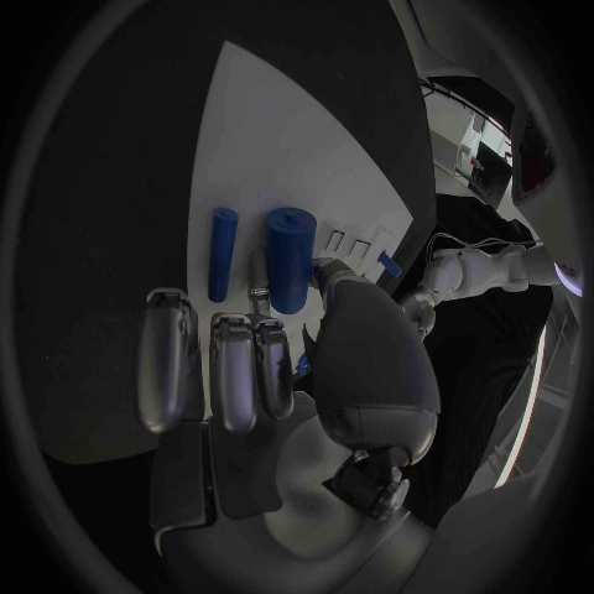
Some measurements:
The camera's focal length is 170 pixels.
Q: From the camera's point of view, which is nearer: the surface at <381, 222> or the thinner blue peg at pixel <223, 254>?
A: the thinner blue peg at pixel <223, 254>
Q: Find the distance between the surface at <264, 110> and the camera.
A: 62 millimetres
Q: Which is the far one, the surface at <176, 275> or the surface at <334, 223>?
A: the surface at <334, 223>
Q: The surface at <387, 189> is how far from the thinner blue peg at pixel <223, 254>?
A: 200 millimetres
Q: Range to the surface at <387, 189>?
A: 173 millimetres
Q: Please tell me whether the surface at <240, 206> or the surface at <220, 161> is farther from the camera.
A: the surface at <240, 206>
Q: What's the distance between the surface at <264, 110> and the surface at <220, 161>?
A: 30 millimetres
